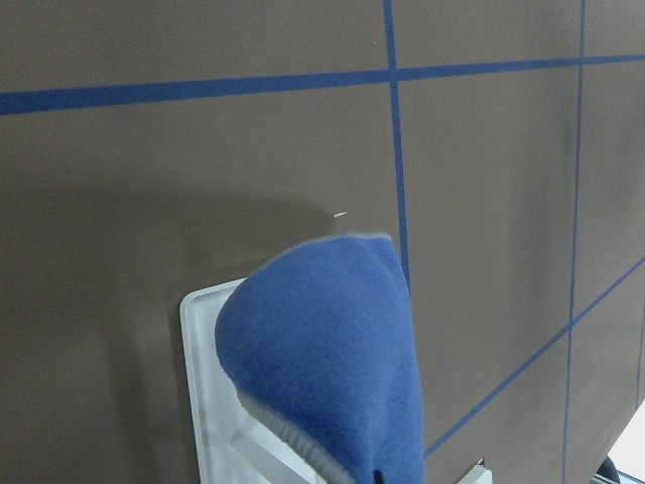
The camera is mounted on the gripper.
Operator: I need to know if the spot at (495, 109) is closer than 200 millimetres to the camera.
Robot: No
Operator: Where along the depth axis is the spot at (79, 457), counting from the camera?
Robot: 269 millimetres
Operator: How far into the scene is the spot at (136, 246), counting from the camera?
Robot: 274 millimetres
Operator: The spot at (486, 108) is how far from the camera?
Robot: 498 millimetres
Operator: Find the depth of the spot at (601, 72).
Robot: 687 millimetres
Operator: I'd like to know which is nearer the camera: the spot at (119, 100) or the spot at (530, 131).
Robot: The spot at (119, 100)
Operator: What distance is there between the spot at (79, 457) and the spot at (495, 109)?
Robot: 489 millimetres
